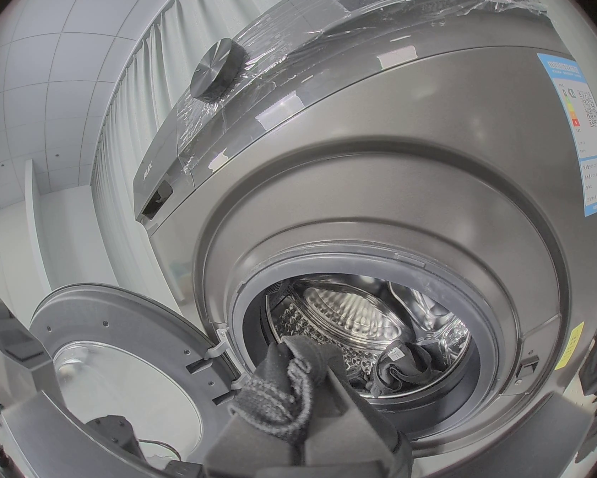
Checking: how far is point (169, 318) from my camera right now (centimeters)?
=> The distance between the lens and point (169, 318) is 22.7 centimeters.
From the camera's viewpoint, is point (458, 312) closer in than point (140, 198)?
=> Yep
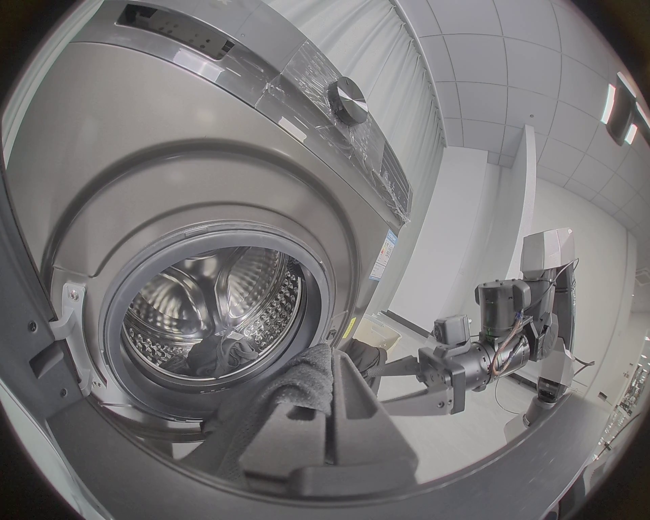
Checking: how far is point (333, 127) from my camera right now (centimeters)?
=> The distance between the lens and point (333, 127) is 16.8 centimeters.
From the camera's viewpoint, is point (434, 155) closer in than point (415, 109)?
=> Nope
